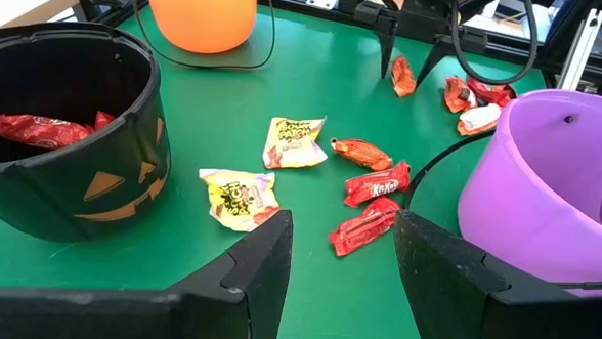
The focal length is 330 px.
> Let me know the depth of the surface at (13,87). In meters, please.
Approximately 0.301 meters.
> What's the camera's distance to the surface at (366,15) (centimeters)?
Maybe 46.0 centimeters.
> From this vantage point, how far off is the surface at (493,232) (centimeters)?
Maybe 28.1 centimeters.
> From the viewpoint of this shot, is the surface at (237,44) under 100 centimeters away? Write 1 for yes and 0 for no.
1
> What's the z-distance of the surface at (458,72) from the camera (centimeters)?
The depth is 54.6 centimeters.
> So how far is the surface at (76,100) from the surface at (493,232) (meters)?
Estimated: 0.421 meters.
